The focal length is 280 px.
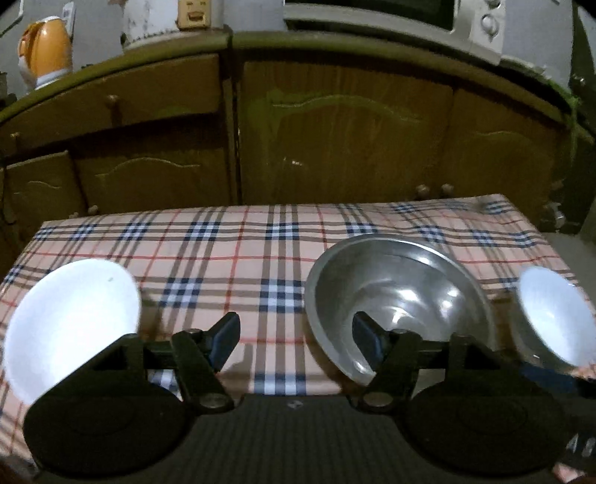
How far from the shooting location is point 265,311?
0.244 m

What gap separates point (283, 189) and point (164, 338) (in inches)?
13.90

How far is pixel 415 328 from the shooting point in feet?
0.762

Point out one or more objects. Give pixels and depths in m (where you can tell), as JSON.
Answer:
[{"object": "steel bowl", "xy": [398, 298], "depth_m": 0.249}, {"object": "plaid tablecloth", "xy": [223, 260], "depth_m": 0.290}, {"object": "shallow white bowl", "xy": [70, 319], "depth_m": 0.190}, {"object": "orange kettle", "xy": [44, 51]}, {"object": "deeper white bowl", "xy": [555, 317]}, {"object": "microwave", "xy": [465, 22]}]

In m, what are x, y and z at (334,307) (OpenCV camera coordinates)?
(0.030, 0.043, 0.219)

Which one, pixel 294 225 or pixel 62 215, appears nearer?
pixel 294 225

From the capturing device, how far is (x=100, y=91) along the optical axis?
1.084 feet

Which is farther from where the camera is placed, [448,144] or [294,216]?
[448,144]

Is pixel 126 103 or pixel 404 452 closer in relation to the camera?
pixel 404 452

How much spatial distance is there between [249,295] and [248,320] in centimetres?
2.8

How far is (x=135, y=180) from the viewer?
1.572 ft

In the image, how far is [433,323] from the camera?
22.9 centimetres

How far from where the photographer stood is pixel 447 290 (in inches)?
9.15

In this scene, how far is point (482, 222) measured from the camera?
0.379 m

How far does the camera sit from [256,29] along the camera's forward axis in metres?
0.641

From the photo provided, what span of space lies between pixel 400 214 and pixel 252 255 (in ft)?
0.784

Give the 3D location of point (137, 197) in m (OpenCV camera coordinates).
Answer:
(-0.333, -0.118, 0.502)

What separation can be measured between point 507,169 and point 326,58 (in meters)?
0.431
